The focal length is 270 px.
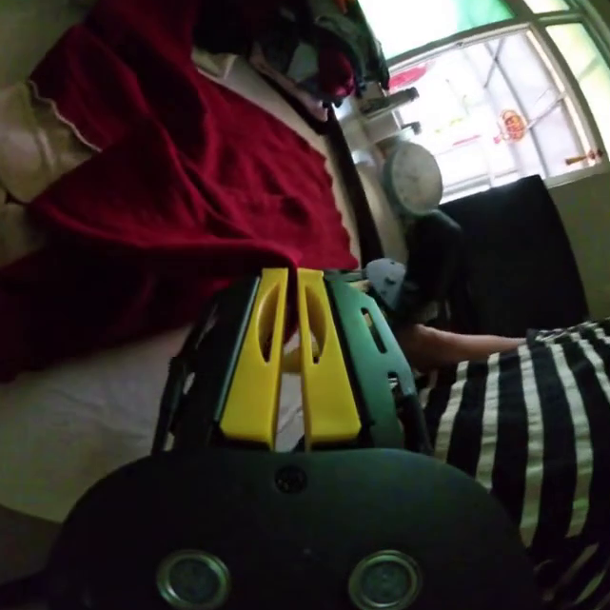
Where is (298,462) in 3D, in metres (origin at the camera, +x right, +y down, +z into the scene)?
(-0.001, 0.034, 0.053)

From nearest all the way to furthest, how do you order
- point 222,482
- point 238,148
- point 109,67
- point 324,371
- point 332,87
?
1. point 222,482
2. point 324,371
3. point 109,67
4. point 238,148
5. point 332,87

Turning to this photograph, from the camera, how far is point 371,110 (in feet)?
3.735

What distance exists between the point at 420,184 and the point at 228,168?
44.16 inches

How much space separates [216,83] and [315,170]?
318mm

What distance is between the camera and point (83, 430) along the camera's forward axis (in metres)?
0.170

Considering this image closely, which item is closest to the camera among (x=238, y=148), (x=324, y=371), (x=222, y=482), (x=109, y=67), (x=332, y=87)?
(x=222, y=482)

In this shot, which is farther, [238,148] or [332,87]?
[332,87]

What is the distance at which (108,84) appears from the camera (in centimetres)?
17.1

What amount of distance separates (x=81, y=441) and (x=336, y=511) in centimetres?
24.3

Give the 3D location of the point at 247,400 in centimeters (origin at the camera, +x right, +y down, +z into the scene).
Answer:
(-1.5, 2.6, 7.0)

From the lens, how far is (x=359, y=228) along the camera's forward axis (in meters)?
0.838

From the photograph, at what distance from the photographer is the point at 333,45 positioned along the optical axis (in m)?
0.416

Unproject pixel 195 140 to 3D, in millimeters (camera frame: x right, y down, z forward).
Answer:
(-138, -205, 278)

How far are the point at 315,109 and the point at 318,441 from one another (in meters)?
0.813

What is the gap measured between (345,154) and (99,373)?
2.822ft

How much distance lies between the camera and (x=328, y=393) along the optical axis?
0.241ft

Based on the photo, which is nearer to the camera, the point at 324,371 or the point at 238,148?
the point at 324,371

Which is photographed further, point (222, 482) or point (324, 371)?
point (324, 371)

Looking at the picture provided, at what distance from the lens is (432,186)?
1173 mm

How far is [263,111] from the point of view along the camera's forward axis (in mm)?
444

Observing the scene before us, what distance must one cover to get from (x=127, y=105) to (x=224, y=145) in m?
0.164

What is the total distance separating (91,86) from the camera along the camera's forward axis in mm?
157
